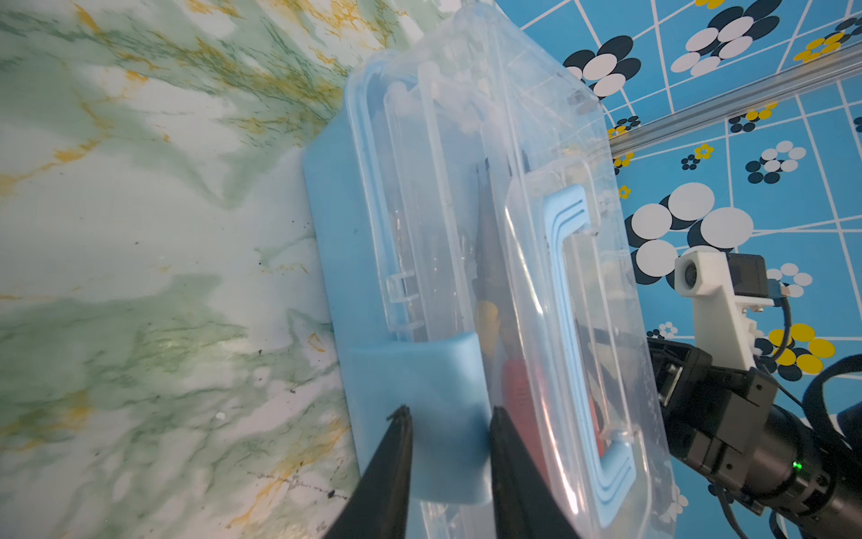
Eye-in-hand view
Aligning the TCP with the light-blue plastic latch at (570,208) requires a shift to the right.
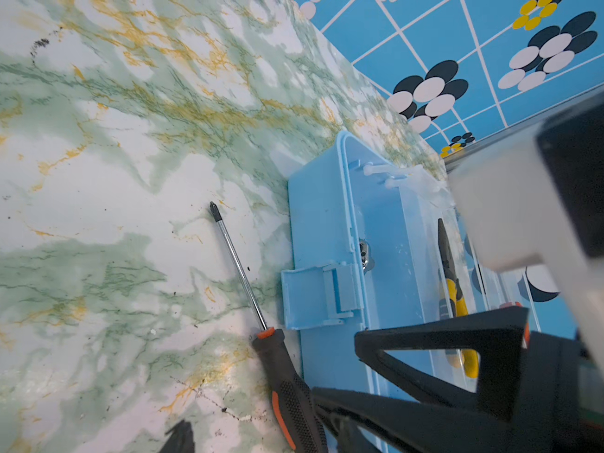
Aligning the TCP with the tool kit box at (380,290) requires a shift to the right.
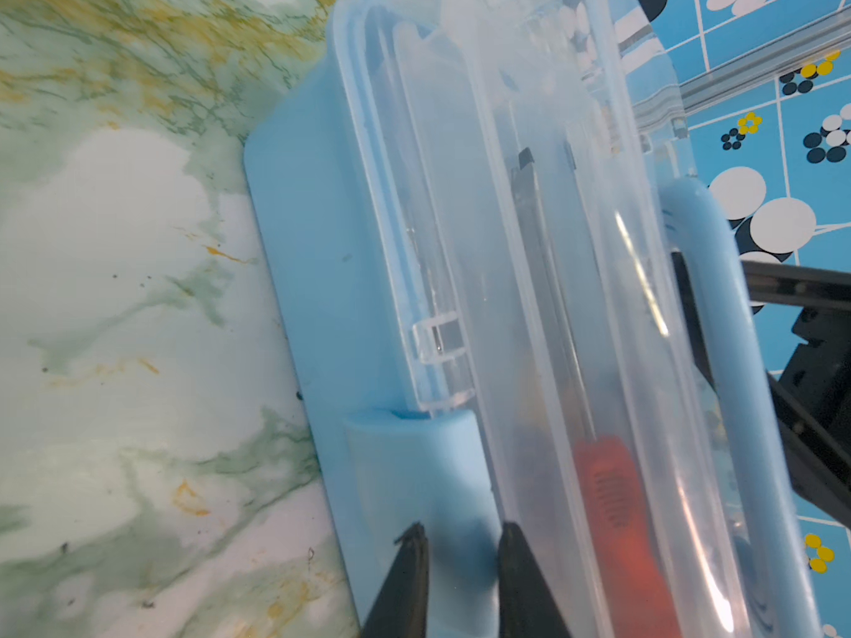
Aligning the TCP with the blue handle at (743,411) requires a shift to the right.
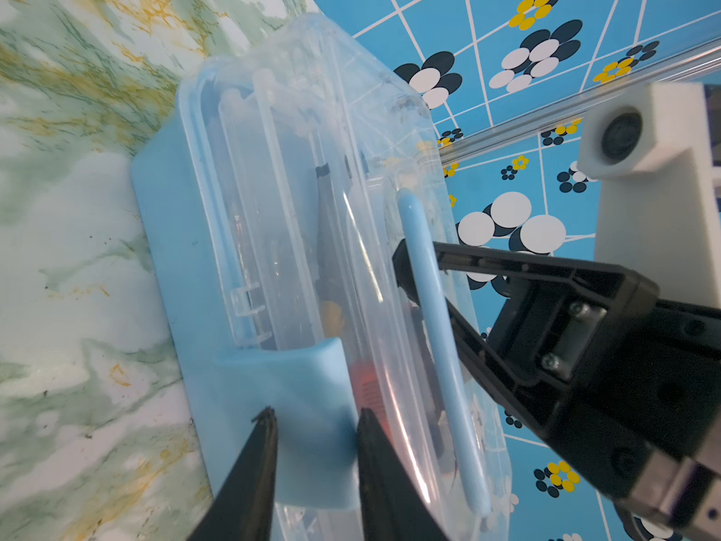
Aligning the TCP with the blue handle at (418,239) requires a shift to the right.
